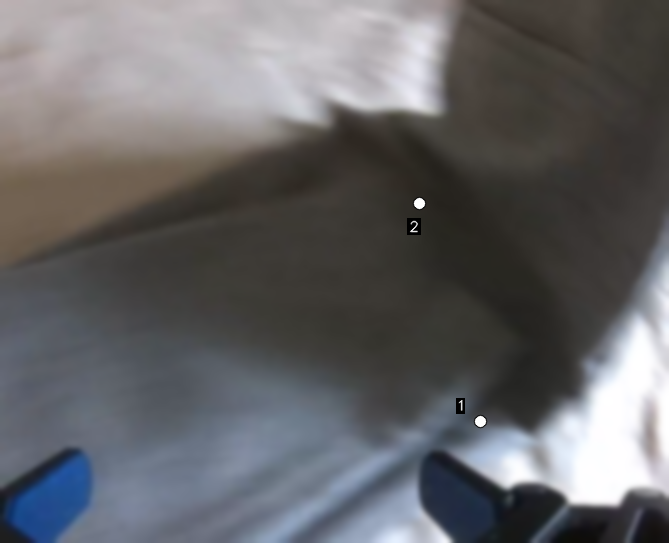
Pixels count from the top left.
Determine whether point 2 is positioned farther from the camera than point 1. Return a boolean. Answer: True
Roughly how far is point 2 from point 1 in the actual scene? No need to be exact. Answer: Roughly 140mm.
